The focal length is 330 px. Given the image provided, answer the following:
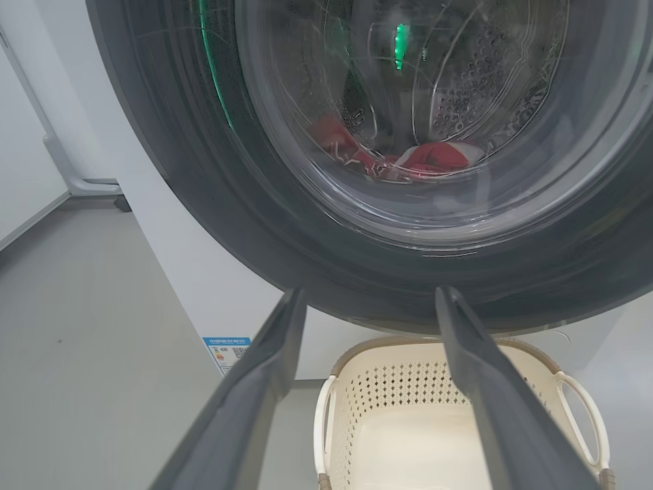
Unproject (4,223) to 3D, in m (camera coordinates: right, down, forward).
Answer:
(-0.760, -0.051, 0.838)

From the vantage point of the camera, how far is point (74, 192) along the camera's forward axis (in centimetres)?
99.2

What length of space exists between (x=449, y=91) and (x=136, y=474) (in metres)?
0.597

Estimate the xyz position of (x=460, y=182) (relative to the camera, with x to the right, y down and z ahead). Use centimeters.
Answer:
(14.1, -6.7, 34.0)

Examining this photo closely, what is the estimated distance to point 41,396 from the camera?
1.832 feet

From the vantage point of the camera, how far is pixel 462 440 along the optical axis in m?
0.432

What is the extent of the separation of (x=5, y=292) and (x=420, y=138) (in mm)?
920

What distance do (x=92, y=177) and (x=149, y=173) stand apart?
0.857 meters

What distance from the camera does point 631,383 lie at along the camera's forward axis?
465mm

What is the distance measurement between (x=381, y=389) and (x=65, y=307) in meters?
0.652

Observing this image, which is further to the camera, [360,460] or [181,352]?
[181,352]

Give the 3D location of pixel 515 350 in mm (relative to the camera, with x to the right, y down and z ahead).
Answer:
(227, 128, 384)

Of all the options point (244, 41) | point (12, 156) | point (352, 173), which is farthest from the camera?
point (12, 156)

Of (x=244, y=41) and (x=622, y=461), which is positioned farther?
(x=622, y=461)

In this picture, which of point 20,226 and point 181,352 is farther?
point 20,226

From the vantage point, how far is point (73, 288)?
755 millimetres

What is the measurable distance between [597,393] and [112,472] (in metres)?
0.689

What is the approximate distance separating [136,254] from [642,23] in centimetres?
93.0

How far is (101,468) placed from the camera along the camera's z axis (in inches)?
18.20

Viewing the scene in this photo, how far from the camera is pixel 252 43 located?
0.258 meters

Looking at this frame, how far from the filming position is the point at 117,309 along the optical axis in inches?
27.34

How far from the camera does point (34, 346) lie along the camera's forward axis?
2.103 feet

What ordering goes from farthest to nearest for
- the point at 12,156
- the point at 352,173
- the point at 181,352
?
the point at 12,156
the point at 181,352
the point at 352,173
